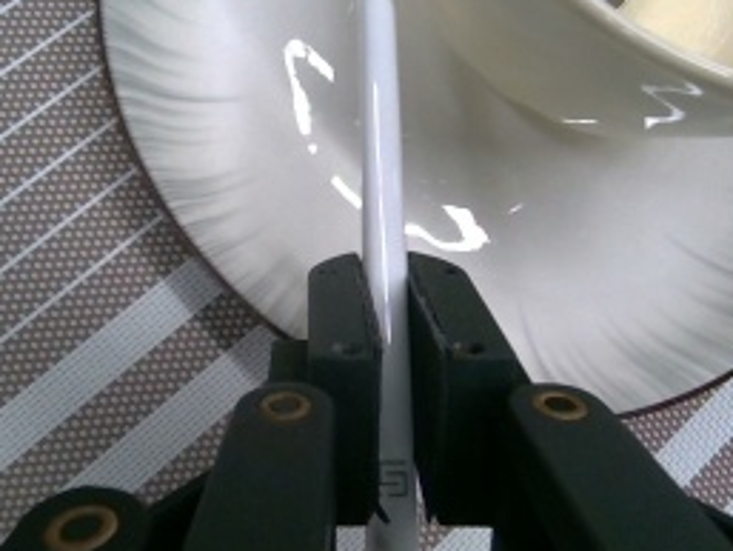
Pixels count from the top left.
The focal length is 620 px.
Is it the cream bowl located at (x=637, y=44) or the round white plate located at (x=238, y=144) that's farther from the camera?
The round white plate
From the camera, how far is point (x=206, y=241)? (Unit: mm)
119 millimetres
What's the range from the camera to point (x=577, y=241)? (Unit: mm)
158 millimetres
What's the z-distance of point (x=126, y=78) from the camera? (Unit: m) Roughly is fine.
0.12 metres
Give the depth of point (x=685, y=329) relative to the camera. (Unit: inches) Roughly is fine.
6 inches
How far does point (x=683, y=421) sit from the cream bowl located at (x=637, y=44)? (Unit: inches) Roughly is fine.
5 inches
